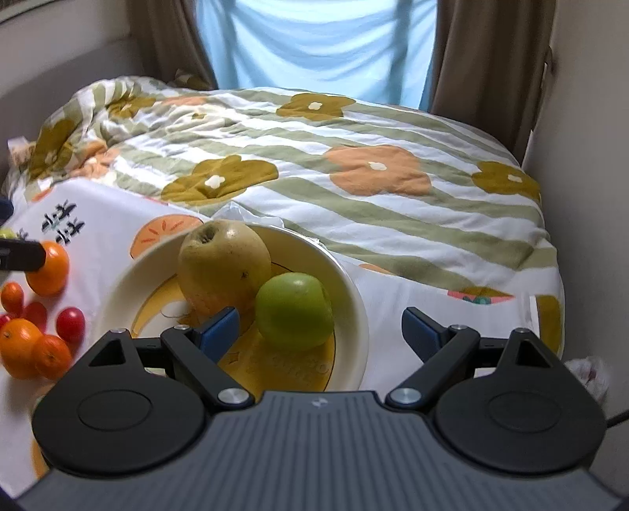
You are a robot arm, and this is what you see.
Q: Does the green apple located at (295, 311) stretch wider than 7 centimeters? Answer yes or no.
A: No.
Q: The bigger yellow-green apple located at (224, 267) to the green apple located at (295, 311), how far? Use centimeters. A rough figure will do. Number only.
A: 6
Q: Estimate how far from the lens the bigger yellow-green apple located at (224, 267) is. Use centimeters. A rough figure will do. Number only.
A: 19
Q: The green apple located at (295, 311) is how far from the camera? Use centimeters. A rough figure will do. Number only.
A: 17
Q: Which of the bowl and the printed cloth is at the front, depth-wise?
A: bowl
